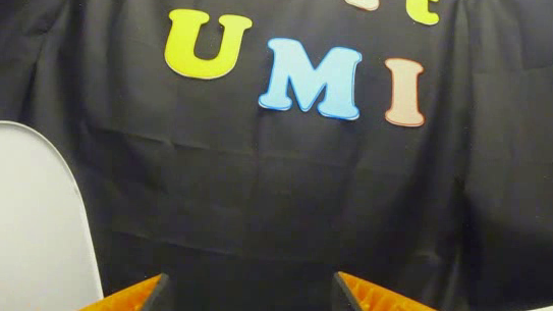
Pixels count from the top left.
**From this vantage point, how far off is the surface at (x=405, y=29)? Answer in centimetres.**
114.5 centimetres

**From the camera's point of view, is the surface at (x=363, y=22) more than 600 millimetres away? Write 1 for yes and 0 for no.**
1

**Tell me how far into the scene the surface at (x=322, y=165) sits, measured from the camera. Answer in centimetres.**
110.4 centimetres

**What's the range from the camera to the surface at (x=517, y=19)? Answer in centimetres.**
99.9 centimetres

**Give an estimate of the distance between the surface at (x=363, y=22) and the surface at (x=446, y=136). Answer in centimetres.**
57.4 centimetres

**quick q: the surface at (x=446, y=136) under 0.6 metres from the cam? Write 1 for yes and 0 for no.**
0

